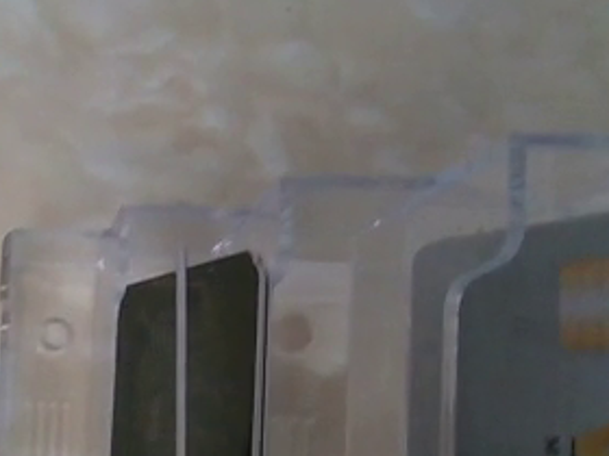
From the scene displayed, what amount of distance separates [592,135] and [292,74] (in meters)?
0.071

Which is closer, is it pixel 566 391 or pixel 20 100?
pixel 566 391

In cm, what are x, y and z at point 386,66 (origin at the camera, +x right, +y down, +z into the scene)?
(1.8, -3.7, 21.1)

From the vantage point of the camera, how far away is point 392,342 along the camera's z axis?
0.197m

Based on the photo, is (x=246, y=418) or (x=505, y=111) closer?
(x=246, y=418)

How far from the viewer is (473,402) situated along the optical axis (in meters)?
0.117

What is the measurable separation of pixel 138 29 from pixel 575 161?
0.106 meters

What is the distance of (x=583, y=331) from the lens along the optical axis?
10.8cm

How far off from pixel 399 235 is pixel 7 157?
9.2cm

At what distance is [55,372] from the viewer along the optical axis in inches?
7.29

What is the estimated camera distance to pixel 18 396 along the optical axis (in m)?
0.183

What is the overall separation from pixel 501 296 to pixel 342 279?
0.273 ft

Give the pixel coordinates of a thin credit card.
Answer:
(181, 437)

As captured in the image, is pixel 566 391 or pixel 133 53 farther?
pixel 133 53

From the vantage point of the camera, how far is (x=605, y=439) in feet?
0.339

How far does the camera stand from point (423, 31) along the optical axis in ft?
0.703

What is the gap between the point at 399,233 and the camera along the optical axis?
0.203 metres

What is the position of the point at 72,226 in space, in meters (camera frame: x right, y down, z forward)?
(-0.053, 0.000, 0.193)
